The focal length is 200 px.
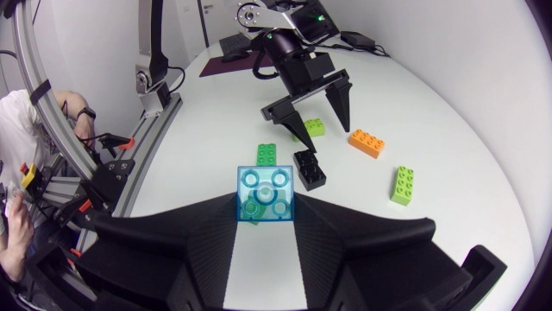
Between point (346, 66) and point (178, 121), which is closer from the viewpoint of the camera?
point (178, 121)

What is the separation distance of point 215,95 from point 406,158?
51.7 cm

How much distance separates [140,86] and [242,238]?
419mm

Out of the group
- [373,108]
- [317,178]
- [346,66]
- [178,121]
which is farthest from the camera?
[346,66]

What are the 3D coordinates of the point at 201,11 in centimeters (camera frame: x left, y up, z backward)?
(93.0, 184.6, -214.0)

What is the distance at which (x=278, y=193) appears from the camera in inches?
4.17

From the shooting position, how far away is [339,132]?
0.38 m

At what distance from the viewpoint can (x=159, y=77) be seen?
0.41 metres

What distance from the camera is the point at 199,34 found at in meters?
2.39

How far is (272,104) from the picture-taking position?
282 mm

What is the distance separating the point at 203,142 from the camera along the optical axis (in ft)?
1.30

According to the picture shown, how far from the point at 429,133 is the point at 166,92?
0.68 m

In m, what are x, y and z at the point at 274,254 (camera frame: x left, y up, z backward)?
(-0.008, -0.138, -0.222)

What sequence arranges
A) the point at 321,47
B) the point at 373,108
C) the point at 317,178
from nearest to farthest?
1. the point at 317,178
2. the point at 373,108
3. the point at 321,47

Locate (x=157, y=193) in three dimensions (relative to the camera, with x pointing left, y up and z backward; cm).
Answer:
(19.9, -8.5, -30.4)

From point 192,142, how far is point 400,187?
0.40 meters

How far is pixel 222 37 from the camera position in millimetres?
2465

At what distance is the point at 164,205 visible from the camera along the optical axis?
0.28 m

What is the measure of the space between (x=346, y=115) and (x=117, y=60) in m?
1.65

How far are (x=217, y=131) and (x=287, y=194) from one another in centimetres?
34.0

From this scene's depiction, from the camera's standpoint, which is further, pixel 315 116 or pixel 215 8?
pixel 215 8

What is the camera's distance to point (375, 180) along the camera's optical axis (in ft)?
0.94
